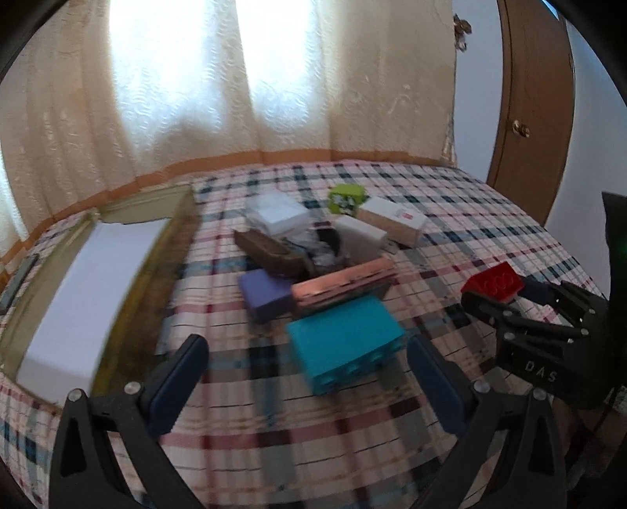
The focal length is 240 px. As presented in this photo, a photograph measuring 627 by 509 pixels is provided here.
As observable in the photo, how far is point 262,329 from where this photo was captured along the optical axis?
17.4cm

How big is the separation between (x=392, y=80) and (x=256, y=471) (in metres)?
0.604

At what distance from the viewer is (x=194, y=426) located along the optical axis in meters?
0.113

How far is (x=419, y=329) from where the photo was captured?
0.170 meters

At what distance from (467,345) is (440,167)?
53.2cm

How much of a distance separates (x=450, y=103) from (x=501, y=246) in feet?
1.324

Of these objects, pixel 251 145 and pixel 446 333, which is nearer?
pixel 446 333

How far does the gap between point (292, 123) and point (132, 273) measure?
38.5 centimetres

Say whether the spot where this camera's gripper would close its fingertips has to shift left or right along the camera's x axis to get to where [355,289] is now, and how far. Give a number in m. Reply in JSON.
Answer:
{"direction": "right", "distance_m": 0.031}

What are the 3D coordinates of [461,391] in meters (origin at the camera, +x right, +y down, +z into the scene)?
(0.053, 0.042, 0.061)

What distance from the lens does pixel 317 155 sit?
18.43 inches

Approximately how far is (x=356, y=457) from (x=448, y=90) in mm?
675

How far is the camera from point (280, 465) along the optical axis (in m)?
0.100

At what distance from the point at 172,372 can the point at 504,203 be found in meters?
0.614

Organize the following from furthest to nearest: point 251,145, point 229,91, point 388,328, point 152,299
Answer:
point 251,145, point 229,91, point 152,299, point 388,328

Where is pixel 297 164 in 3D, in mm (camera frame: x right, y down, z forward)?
(-19, -213, 460)

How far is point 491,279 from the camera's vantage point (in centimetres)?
15.1

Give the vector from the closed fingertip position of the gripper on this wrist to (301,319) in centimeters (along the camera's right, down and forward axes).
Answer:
(-0.3, -0.3, 1.3)

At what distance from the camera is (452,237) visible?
27.2 centimetres

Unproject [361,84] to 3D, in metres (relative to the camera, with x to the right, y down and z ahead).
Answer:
(0.111, -0.370, 0.369)

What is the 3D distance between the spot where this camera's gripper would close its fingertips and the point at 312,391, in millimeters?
44

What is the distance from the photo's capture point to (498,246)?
0.854ft

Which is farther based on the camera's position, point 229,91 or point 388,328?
point 229,91

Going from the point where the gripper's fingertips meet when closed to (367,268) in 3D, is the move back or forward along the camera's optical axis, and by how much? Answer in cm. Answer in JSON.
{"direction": "forward", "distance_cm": 2.8}

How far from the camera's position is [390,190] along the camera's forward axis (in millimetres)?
373

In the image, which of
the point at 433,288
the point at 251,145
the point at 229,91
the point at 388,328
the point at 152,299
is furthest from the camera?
the point at 251,145

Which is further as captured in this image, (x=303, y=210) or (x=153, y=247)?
(x=303, y=210)
